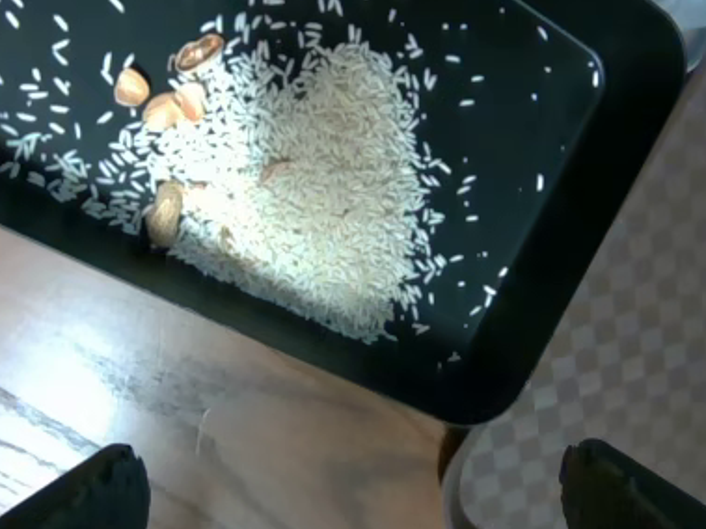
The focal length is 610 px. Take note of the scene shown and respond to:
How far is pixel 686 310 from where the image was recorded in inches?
12.23

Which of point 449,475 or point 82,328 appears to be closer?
point 82,328

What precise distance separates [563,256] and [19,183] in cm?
22.7

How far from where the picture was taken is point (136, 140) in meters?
0.240

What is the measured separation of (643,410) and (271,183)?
0.225 m

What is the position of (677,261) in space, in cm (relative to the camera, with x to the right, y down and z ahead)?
(16.3, -0.1, 30.4)

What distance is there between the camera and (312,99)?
0.825 feet

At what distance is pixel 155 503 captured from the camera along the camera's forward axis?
8.1 cm

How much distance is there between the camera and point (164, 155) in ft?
0.797

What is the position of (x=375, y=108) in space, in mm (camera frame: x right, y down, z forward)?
(9, -66, 258)

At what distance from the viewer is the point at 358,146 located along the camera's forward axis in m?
0.258

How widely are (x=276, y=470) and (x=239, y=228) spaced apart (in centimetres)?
11.5

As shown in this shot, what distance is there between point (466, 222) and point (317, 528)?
0.162 meters

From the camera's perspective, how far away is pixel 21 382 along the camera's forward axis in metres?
0.250

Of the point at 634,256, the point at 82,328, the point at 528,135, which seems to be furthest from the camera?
the point at 634,256

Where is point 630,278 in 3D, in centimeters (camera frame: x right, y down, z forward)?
(13.8, 0.7, 30.0)

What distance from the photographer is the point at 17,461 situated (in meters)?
0.255

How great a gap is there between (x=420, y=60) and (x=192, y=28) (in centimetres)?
9.5

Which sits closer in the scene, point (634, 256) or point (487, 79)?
point (487, 79)

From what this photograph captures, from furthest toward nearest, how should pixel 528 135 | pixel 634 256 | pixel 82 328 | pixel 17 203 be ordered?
pixel 634 256 > pixel 528 135 > pixel 82 328 > pixel 17 203

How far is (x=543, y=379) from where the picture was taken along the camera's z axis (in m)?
0.300

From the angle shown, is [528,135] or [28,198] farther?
[528,135]

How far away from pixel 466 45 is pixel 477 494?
21.5cm
